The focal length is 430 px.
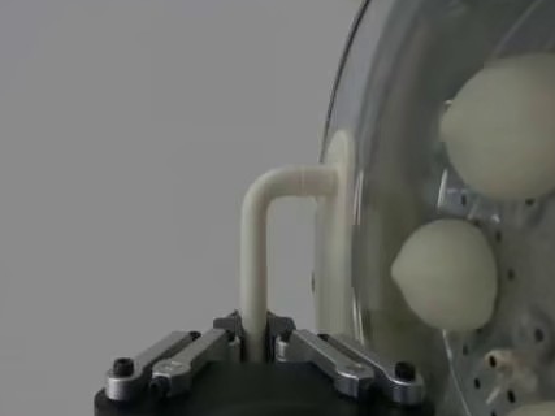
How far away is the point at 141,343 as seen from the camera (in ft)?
1.703

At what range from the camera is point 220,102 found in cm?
55.2

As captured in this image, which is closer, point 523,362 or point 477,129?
point 477,129

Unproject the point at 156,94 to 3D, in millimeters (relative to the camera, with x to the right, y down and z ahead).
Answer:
(-156, -146, 540)

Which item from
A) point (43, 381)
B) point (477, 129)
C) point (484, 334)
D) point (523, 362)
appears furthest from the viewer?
point (43, 381)

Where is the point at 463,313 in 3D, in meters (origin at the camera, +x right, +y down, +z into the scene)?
(0.107, 0.062, 0.258)

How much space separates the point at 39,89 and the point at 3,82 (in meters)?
0.047

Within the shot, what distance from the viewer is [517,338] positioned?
24.8 cm

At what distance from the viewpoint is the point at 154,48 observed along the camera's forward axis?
1.777ft

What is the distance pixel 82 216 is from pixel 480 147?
1.500 ft

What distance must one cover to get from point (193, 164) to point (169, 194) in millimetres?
49

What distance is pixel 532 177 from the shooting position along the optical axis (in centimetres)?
21.0

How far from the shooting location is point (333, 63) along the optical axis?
0.576 meters

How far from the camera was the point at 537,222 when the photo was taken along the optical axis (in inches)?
9.38

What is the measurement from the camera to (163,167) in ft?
1.760

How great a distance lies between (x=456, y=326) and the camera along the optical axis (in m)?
0.268

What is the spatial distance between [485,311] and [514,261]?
33 mm

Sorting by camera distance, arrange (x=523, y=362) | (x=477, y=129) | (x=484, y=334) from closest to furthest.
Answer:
(x=477, y=129) → (x=523, y=362) → (x=484, y=334)

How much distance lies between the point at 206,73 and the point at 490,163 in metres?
0.415

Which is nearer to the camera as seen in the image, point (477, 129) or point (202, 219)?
point (477, 129)

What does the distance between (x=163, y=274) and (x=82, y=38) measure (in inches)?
12.61

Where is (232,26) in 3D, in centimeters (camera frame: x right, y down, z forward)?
(-6.0, -23.6, 55.8)

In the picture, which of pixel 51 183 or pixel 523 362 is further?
pixel 51 183
